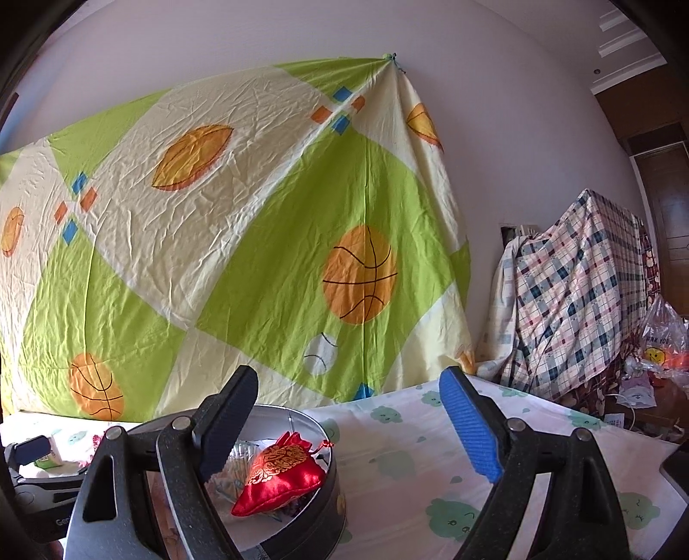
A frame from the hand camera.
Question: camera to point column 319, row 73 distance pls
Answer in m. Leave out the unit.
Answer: 0.416

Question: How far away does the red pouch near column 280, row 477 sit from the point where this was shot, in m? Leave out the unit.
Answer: 0.153

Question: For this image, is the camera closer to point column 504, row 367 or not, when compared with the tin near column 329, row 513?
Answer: No

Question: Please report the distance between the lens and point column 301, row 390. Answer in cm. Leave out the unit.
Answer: 43.1

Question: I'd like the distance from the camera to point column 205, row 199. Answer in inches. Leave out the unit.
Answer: 14.3

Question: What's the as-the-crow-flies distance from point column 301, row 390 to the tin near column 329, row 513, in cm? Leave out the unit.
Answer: 29.0

